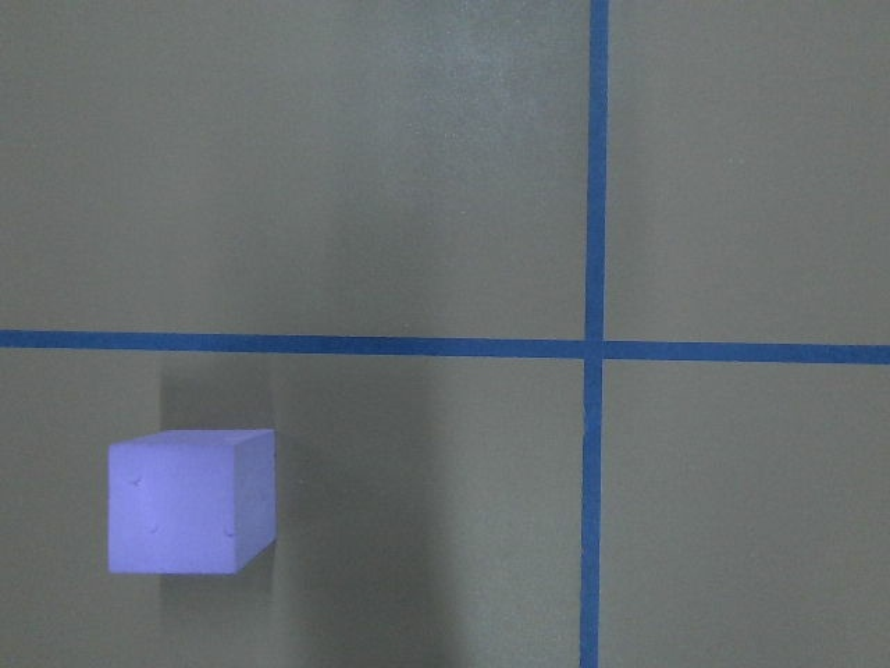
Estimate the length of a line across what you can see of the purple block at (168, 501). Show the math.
Actual span: about 8.1 cm
Opposite edges: (109, 501), (274, 501)
Apparent span = 274 - 109 = 165 px
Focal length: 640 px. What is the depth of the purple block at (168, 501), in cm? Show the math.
Depth = focal length * actual span / apparent span = 640 * 8.1 / 165 = 31.4 cm
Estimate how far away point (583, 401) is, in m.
0.35
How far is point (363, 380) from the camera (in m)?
0.36
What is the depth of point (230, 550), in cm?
29.6
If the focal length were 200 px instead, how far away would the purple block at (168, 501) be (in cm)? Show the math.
Depth = focal length * actual span / apparent span = 200 * 8.1 / 165 = 9.8 cm
